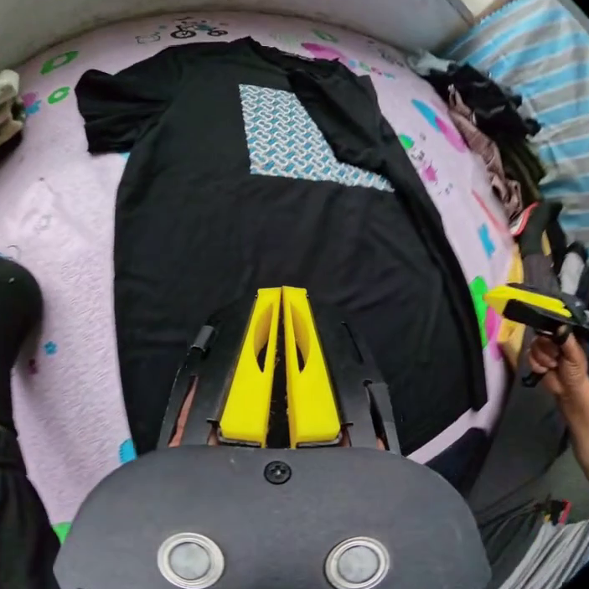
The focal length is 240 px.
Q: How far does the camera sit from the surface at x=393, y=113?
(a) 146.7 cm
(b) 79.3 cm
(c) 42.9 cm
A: (c) 42.9 cm
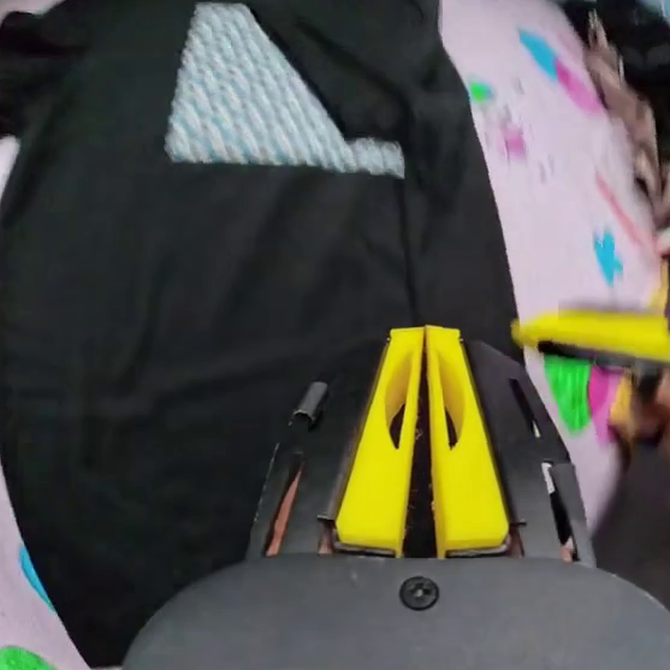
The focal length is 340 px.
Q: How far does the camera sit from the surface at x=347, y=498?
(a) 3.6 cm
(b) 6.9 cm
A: (b) 6.9 cm
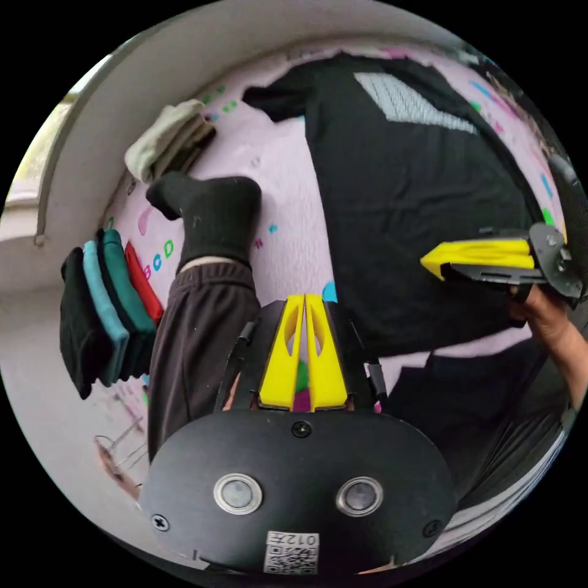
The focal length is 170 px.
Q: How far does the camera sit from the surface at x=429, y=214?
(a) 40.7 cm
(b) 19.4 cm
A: (b) 19.4 cm
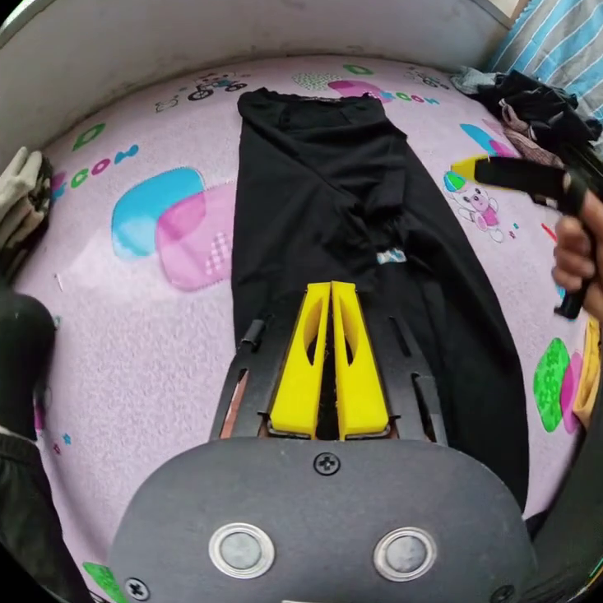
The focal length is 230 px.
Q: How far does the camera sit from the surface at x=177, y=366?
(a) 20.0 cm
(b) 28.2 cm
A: (a) 20.0 cm
